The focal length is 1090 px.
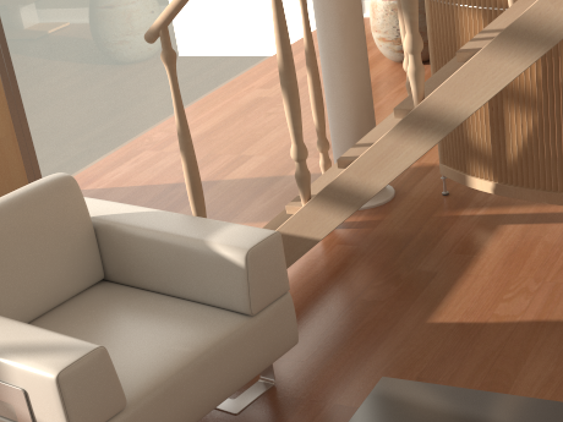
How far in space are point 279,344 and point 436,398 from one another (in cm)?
65

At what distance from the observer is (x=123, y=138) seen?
19.9 feet

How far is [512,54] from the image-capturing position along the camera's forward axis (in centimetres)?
290

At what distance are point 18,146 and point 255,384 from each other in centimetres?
236

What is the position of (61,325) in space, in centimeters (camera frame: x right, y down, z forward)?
(-65, 34, 322)

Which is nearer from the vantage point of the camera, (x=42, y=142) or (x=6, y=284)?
(x=6, y=284)

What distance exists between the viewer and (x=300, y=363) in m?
3.59

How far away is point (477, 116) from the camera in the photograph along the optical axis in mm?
4366

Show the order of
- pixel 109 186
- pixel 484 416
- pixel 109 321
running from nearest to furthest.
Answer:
pixel 484 416, pixel 109 321, pixel 109 186

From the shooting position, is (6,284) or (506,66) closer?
(506,66)

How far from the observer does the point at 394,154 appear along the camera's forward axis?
3197mm

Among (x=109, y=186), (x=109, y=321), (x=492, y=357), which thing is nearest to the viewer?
(x=109, y=321)

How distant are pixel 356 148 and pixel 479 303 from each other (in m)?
0.77

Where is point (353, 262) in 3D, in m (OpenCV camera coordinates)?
(0.28, 0.20, 4.26)

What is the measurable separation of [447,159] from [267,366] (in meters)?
1.74

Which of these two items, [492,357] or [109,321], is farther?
[492,357]

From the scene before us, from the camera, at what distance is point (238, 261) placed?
122 inches

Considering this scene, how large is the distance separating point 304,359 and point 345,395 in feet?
0.95

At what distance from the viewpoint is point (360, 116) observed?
4.63 meters

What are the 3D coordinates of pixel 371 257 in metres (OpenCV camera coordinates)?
(0.36, 0.18, 4.27)

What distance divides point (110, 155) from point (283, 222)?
2.29 meters

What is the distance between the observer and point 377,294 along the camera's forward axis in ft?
13.0

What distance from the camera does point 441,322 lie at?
371 centimetres
